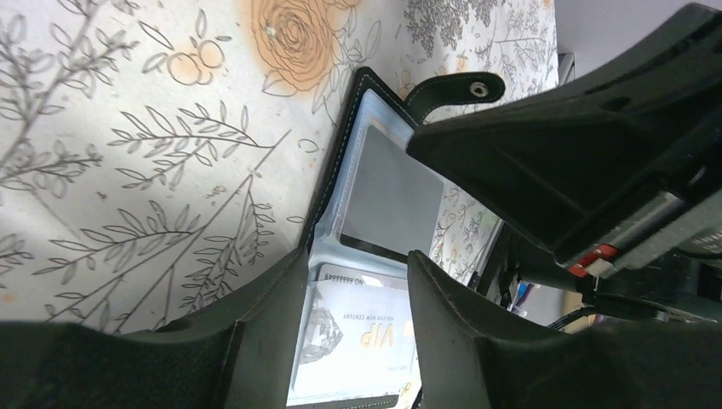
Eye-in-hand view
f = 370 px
### Find the distance between the spot at pixel (548, 126) and the camera. Roughly is fine.
about 0.14 m

### From this vantage point, how far off is the spot at pixel (690, 129)? Roughly is fine.
about 0.12 m

### Find the depth of the spot at pixel (278, 175). Roughly is fine.
about 0.14 m

### How far apart, point to point, are the spot at pixel (697, 247) and the spot at pixel (548, 126)? Roughly is fine.
about 0.08 m

### Is the spot at pixel (697, 247) set back farther from the camera than the spot at pixel (471, 286)?
no

